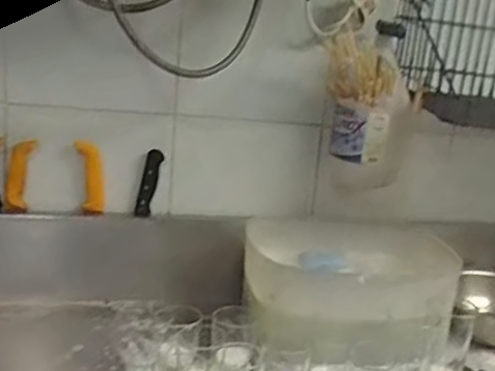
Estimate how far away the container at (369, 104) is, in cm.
121.5
